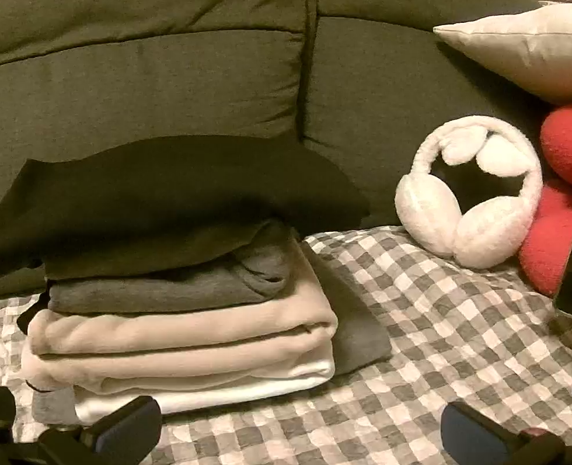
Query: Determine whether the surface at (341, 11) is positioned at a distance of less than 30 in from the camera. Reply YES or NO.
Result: YES
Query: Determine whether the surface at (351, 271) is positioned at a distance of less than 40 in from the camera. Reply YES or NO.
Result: YES
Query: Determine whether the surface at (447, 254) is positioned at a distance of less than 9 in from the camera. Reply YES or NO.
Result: NO
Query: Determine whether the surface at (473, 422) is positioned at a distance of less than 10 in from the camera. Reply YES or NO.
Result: YES
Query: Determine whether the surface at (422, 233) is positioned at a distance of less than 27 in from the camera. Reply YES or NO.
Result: YES
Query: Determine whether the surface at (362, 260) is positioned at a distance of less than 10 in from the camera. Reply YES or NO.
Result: NO
